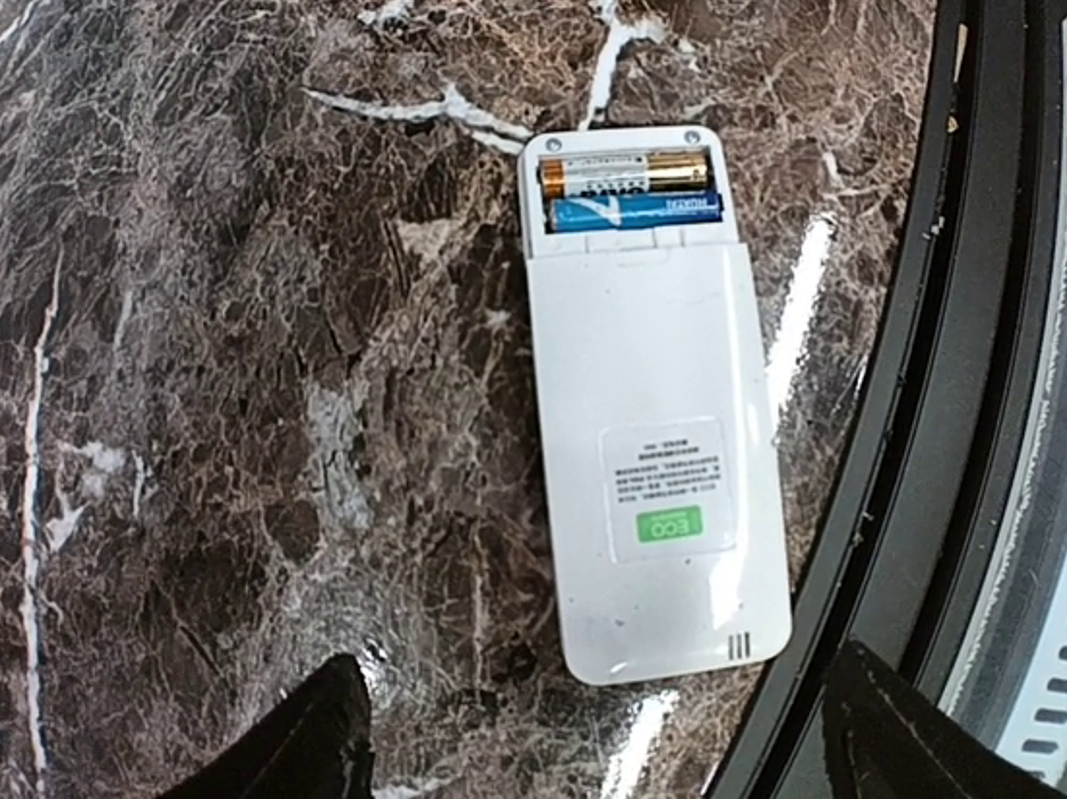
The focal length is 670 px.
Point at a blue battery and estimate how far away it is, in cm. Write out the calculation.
Location: (645, 209)
Edges: (548, 215), (720, 208)
Size in pixels = √((720 − 548)² + (215 − 208)²) = 172 px
True size ≈ 4.3 cm
Distance from the camera = focal length × true size / size in pixels = 670 × 4.3 / 172 = 16.8 cm
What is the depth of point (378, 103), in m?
0.179
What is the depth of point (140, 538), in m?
0.154
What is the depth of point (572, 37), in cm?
18.5
